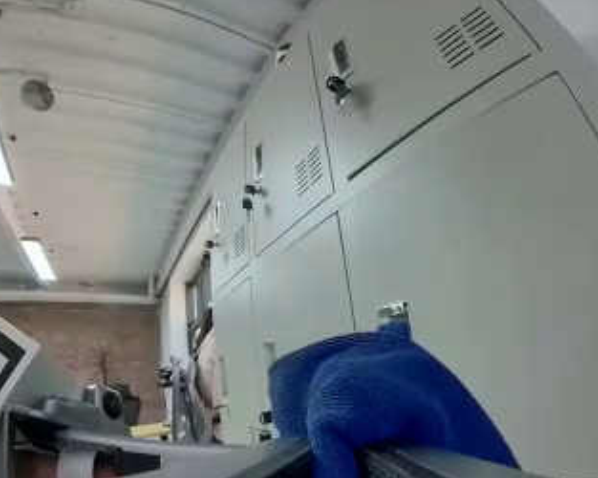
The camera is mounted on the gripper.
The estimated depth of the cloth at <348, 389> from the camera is 0.091 meters.
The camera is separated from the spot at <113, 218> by 2.946 meters.
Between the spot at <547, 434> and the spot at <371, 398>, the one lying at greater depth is the spot at <547, 434>.
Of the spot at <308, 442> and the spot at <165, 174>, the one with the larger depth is the spot at <165, 174>.
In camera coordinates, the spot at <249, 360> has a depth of 0.571 meters.
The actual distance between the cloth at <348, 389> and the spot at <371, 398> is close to 0.009 meters.
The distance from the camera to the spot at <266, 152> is 0.633 meters.
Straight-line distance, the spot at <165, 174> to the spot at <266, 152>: 2.235 meters.
